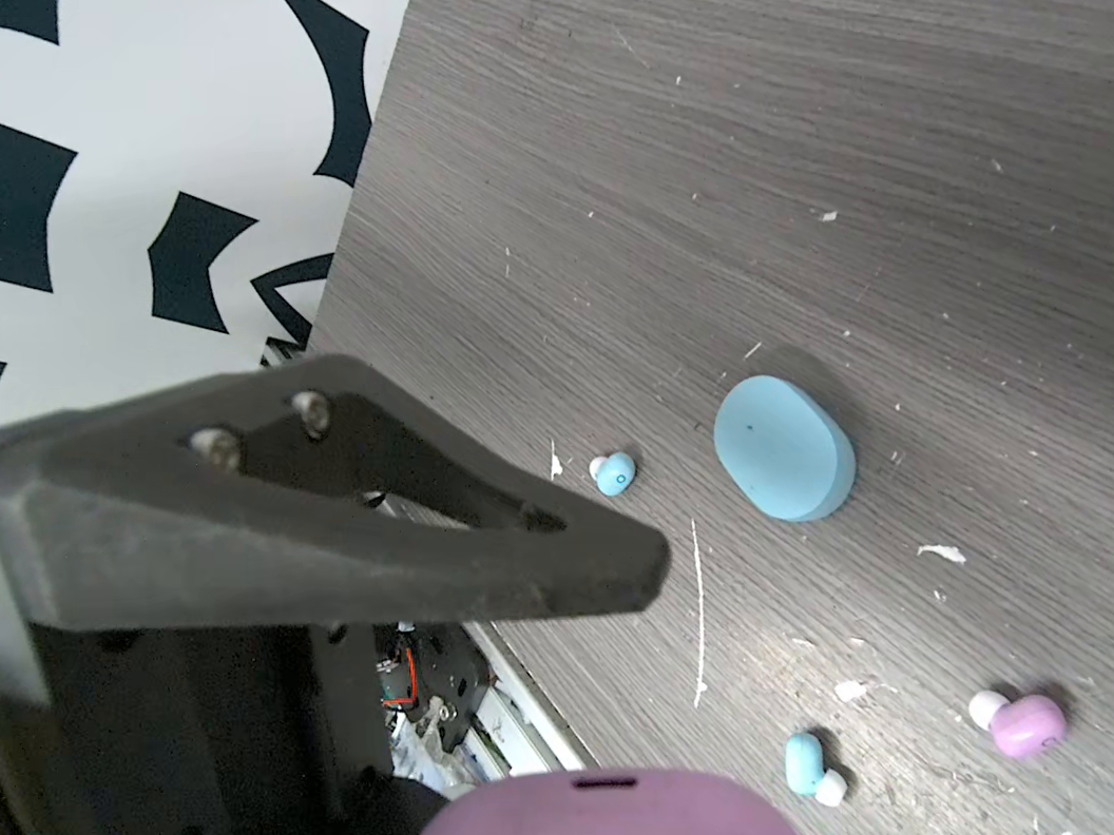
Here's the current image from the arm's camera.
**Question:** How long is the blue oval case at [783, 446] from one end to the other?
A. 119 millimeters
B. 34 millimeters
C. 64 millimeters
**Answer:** C. 64 millimeters

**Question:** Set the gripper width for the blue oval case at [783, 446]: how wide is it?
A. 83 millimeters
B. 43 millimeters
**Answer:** B. 43 millimeters

